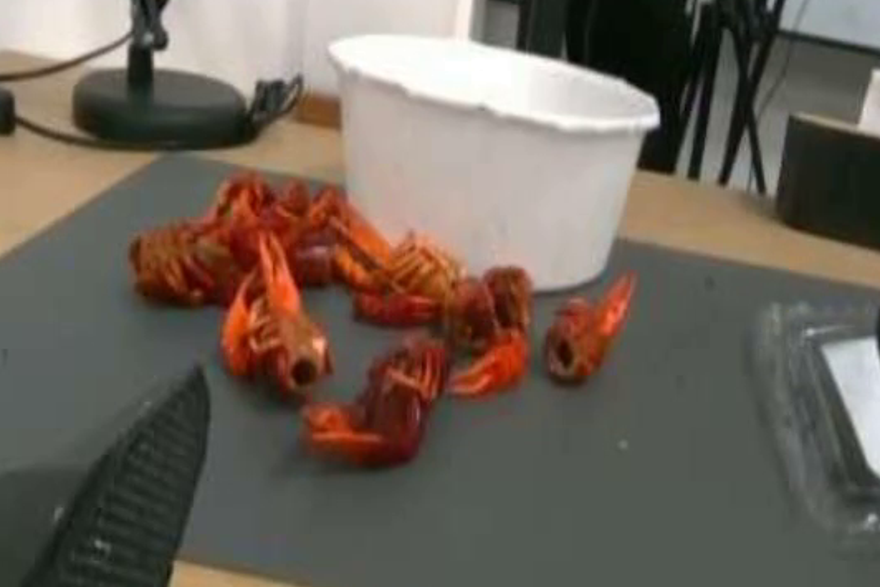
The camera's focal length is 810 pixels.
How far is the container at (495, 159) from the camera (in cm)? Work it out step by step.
Real size ~ 18.5 cm
Edges: (343, 116), (626, 197)
Size in the image = sqrt((626 - 343)**2 + (197 - 116)**2) = 294 px
Depth = focal length * real size / size in the image = 810 * 18.5 / 294 = 51.0 cm
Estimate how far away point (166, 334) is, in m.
0.398
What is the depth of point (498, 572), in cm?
29.2
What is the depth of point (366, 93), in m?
0.491
